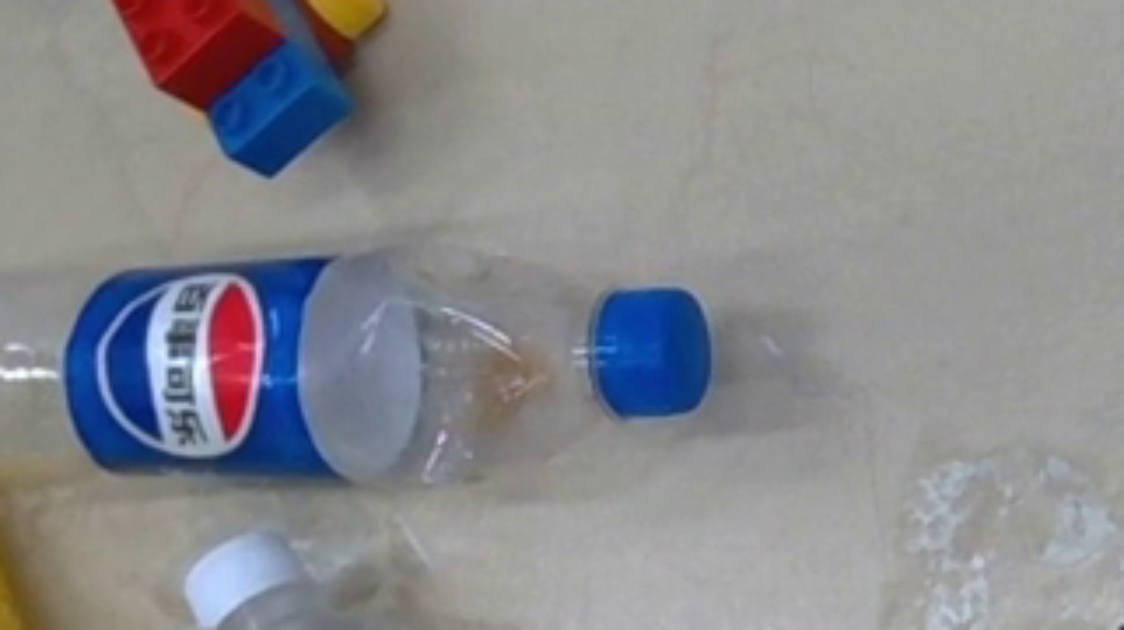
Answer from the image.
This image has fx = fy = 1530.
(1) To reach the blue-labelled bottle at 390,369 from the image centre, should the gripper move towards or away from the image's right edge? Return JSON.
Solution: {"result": "away from"}
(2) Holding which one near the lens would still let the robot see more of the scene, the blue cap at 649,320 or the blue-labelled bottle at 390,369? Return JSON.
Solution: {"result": "the blue cap"}
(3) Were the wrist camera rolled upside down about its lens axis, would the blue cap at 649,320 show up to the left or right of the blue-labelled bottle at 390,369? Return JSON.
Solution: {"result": "left"}
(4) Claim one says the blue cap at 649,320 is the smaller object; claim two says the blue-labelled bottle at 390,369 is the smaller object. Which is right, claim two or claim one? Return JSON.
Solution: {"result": "claim one"}
